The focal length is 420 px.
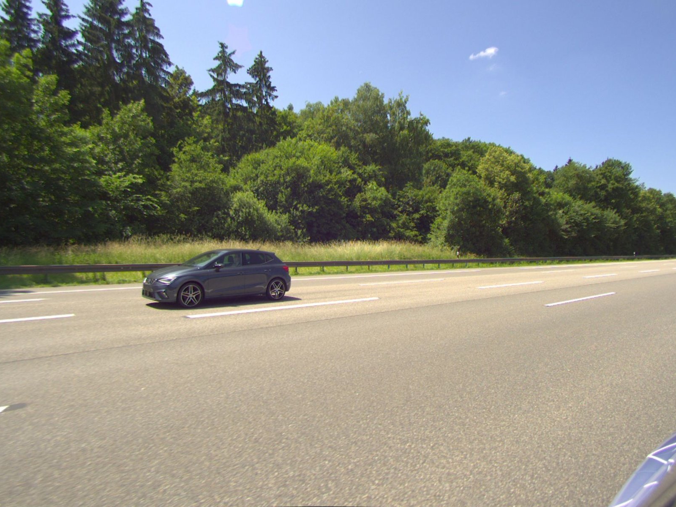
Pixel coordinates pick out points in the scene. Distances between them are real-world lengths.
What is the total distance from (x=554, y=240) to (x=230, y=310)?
6045 cm

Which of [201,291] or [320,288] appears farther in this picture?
[320,288]

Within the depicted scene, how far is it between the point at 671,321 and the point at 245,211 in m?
29.6

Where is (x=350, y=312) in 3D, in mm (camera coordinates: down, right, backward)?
(1308, 288, -9649)

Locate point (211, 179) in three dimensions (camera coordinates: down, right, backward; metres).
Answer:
(-5.82, -10.39, -33.89)

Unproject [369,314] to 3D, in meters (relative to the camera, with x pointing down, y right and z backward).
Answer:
(1.31, 0.72, -9.49)

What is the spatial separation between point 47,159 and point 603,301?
98.4ft

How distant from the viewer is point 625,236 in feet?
254

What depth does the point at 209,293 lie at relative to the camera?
34.4 ft

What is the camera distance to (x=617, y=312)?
404 inches

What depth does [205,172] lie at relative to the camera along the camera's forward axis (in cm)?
3368

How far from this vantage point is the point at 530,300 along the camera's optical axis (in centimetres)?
1276

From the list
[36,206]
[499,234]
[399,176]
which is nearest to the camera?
[36,206]

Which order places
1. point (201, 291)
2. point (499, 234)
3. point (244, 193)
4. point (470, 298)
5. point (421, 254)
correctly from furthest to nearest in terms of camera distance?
point (499, 234), point (421, 254), point (244, 193), point (470, 298), point (201, 291)

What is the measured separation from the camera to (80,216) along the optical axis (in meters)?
27.6

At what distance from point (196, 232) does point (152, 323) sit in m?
27.9

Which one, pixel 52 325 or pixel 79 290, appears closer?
pixel 52 325

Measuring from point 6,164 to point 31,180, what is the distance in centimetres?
377

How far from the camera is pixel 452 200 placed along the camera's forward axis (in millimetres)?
43715

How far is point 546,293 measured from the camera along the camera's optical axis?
46.9 feet

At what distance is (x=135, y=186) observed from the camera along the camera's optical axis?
33278mm

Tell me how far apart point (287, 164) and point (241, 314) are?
32673mm
